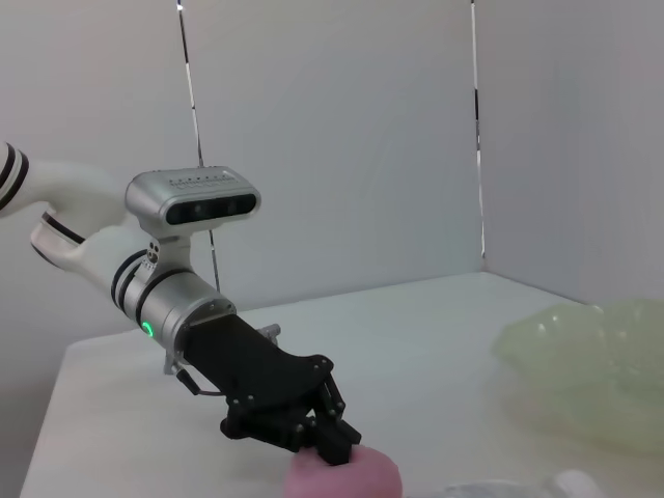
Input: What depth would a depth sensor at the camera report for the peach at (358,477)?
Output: About 35.9 cm.
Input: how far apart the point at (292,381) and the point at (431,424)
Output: Just about 15.5 cm.
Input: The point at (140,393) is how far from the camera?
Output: The camera is 59.9 cm from the point at (140,393).
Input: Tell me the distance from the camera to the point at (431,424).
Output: The camera is 48.7 cm from the point at (431,424).
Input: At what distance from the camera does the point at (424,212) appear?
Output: 91.3 cm or so.
